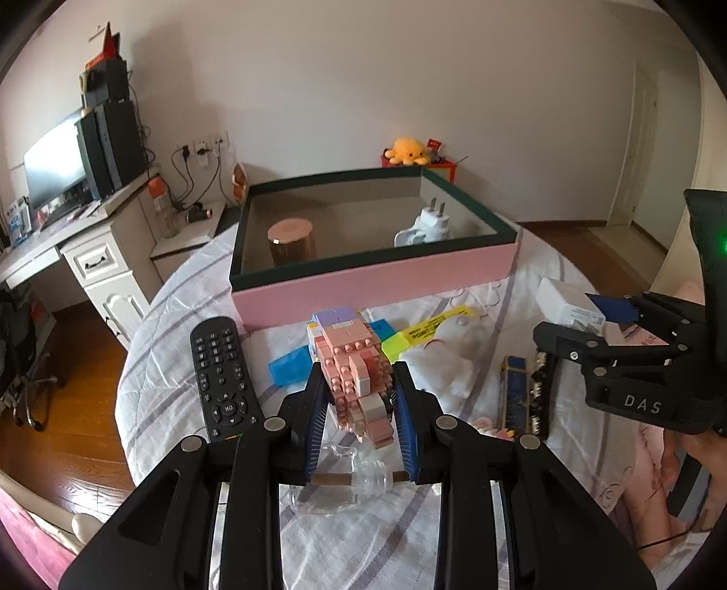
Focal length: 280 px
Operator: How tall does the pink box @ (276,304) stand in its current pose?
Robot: around 3.6 centimetres
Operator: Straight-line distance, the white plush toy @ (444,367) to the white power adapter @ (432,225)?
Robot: around 15.9 centimetres
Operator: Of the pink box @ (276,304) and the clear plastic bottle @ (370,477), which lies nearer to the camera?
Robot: the clear plastic bottle
